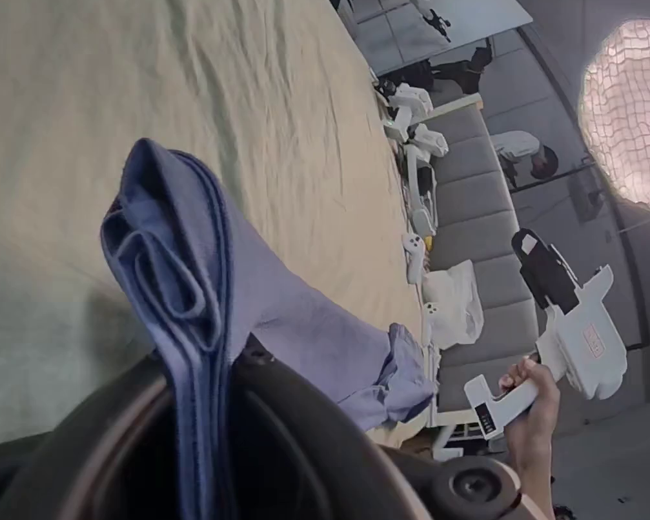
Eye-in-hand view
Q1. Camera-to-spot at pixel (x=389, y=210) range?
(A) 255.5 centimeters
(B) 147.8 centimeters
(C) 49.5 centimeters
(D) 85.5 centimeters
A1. (D)

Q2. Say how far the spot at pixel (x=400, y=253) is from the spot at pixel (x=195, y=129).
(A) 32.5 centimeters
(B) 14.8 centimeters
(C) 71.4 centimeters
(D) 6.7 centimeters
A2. (C)

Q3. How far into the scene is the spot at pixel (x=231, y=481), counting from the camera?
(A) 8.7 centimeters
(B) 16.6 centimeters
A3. (A)

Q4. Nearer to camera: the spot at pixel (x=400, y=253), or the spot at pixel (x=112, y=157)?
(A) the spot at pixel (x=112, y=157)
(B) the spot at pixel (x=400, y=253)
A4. (A)

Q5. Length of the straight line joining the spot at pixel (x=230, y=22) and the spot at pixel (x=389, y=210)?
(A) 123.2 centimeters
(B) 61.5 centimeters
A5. (B)

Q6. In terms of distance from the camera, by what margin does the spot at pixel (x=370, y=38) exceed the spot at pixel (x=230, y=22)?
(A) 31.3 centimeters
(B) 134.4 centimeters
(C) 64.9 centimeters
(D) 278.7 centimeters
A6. (D)

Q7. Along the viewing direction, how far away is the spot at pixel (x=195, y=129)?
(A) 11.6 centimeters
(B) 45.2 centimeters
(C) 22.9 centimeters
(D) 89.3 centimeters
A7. (C)

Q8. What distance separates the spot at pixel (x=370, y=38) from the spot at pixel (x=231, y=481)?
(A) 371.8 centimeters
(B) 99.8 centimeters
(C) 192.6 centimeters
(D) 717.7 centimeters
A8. (A)

